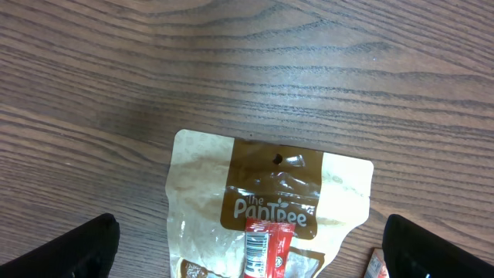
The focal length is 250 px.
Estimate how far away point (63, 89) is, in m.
0.18
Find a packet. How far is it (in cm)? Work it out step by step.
Location: (237, 180)
Edge pixels: (168, 202), (349, 230)
Apparent size = √((349 − 168)² + (230 − 202)²) = 183 px
True size ≈ 13.9 cm
Depth = focal length × true size ÷ apparent size = 250 × 13.9 ÷ 183 = 19.0 cm
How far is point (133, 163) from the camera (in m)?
0.19
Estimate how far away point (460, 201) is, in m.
0.21
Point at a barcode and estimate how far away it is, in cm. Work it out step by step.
Location: (256, 239)
Edge pixels: (246, 254), (266, 255)
Apparent size = √((266 − 246)² + (255 − 254)²) = 20 px
True size ≈ 1.4 cm
Depth = focal length × true size ÷ apparent size = 250 × 1.4 ÷ 20 = 17.5 cm
